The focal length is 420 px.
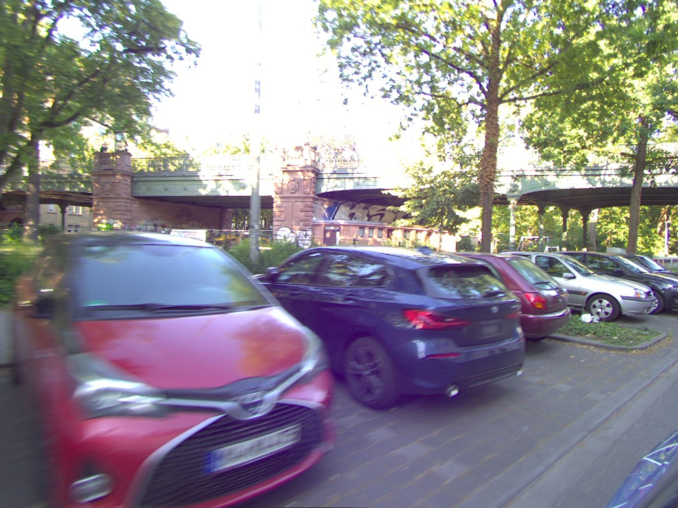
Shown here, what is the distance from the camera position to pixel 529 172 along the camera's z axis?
26645 mm

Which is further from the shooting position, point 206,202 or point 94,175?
point 206,202

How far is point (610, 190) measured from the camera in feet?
95.1

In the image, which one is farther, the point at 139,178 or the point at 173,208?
the point at 173,208

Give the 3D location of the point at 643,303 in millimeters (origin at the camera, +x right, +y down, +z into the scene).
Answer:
(6180, 968, 8899)

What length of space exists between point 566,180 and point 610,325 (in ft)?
71.3

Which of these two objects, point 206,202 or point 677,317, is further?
point 206,202

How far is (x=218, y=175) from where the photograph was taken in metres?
30.8

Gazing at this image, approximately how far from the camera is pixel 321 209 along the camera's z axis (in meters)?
29.9

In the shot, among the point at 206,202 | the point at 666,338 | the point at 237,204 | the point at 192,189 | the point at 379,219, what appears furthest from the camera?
the point at 237,204

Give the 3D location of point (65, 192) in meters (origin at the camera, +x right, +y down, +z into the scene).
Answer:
(-23.46, -5.06, 34.84)

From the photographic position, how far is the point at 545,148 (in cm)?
1623

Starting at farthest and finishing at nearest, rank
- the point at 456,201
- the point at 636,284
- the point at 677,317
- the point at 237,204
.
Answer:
the point at 237,204 → the point at 456,201 → the point at 677,317 → the point at 636,284

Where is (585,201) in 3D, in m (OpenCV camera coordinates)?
(20.09, -4.14, 35.34)

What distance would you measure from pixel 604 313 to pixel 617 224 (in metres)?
40.4

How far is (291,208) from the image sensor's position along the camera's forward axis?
28.5 m

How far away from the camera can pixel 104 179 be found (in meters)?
31.4

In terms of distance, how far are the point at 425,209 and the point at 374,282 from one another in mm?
14923

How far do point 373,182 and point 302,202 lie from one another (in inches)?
197

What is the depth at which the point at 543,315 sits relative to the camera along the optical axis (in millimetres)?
5730

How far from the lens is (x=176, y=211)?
36.1 metres

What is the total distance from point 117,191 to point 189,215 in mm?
7386

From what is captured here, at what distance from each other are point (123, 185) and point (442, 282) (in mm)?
32934
